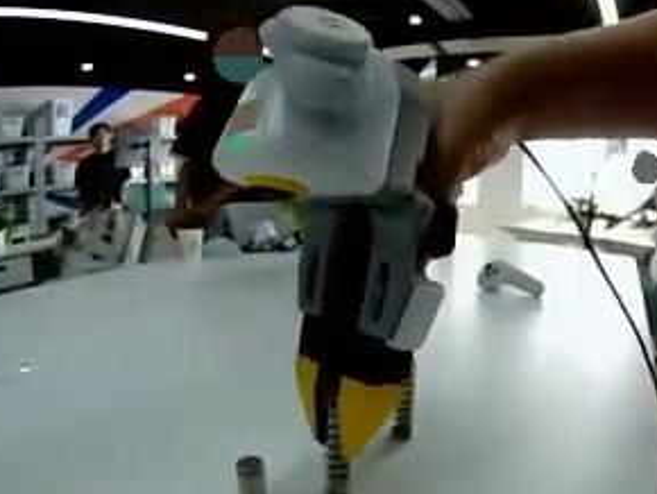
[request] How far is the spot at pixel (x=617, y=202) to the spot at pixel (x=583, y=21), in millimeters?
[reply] 1860 mm
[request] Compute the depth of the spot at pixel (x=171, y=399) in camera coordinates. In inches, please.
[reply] 15.0 in
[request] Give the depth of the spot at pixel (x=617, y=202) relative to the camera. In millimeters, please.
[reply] 3502 mm
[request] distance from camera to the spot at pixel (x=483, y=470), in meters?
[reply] 0.264 m
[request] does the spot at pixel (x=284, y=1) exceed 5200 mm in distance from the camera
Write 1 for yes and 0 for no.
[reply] 0
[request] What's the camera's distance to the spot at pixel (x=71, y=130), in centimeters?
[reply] 440.8 cm
